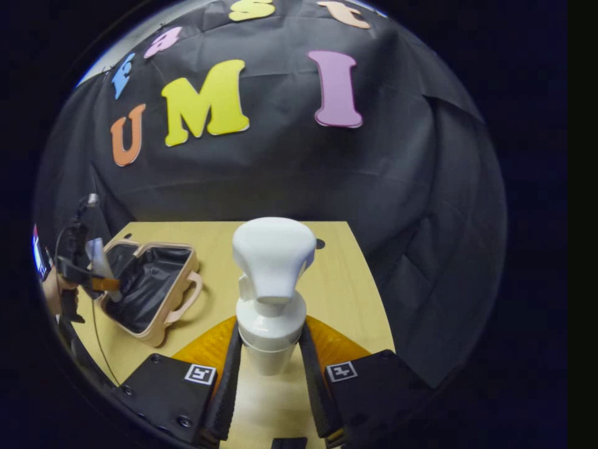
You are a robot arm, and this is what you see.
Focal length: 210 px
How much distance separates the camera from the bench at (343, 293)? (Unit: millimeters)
Roughly 457 millimeters from the viewpoint.
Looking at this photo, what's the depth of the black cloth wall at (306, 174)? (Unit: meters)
Roughly 0.710 meters from the viewpoint.
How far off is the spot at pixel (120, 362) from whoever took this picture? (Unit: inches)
About 7.8 inches from the camera.
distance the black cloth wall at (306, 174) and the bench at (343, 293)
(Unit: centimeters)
Around 46.5 centimeters.
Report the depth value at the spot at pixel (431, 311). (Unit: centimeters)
Approximately 77.7 centimeters.
